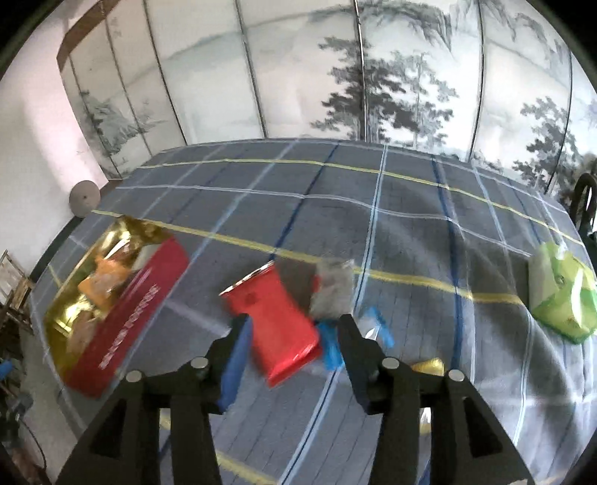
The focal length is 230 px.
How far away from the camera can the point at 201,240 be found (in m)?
0.276

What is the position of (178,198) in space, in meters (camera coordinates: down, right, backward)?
(-0.107, -0.207, -0.366)

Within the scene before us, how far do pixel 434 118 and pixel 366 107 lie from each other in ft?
0.937

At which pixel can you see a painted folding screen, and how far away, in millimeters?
[336, 75], 663 millimeters

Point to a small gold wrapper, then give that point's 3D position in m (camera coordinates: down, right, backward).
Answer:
[429,368], at (0.080, 0.098, -0.131)

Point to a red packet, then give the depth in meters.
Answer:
(276,321), 0.176 meters

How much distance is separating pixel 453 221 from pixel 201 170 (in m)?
0.465

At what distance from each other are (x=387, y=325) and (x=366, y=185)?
21.4 cm

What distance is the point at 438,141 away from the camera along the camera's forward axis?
72.2cm

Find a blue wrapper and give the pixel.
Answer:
(330, 347)

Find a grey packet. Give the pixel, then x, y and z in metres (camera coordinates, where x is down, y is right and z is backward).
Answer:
(332, 287), at (0.023, 0.030, -0.174)

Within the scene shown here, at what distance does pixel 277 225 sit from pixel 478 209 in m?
0.294

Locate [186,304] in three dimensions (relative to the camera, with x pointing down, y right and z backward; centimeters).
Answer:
(4.8, -11.0, -21.1)

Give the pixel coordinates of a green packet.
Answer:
(560, 295)

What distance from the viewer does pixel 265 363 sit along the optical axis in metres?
0.159

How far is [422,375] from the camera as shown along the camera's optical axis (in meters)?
0.068

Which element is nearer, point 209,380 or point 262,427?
point 209,380

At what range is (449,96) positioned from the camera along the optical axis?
22.13 inches

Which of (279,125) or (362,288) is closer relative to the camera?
(362,288)

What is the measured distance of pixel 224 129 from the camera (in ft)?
3.348

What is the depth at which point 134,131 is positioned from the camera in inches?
45.96

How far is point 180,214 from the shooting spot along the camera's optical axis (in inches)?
12.82

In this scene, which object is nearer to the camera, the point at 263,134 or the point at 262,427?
the point at 262,427
